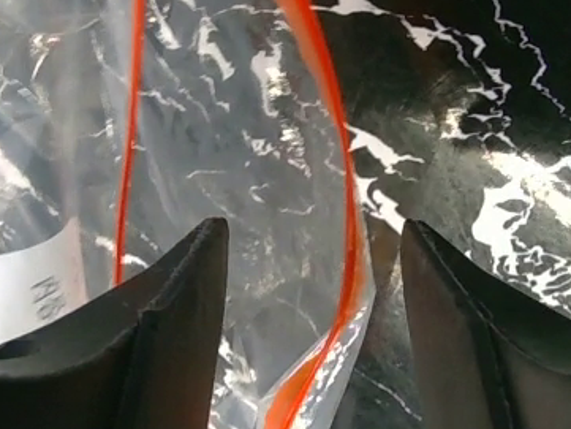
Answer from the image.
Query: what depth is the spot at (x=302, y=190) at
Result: 0.20 metres
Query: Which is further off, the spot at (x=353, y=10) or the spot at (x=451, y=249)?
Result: the spot at (x=353, y=10)
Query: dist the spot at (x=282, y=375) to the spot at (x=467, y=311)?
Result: 0.17 metres
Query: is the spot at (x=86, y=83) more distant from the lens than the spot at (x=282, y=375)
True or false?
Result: false
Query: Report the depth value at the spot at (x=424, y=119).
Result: 0.16 metres
